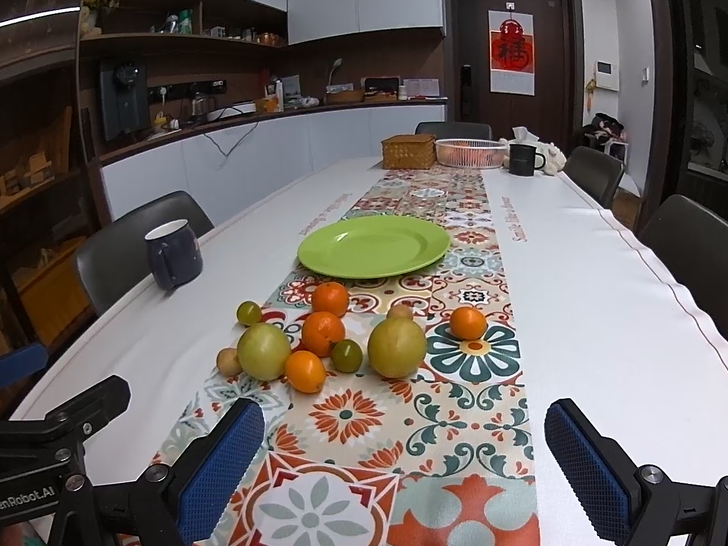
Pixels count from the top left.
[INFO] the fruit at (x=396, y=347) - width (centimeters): 5
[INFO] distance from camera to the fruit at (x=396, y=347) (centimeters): 26
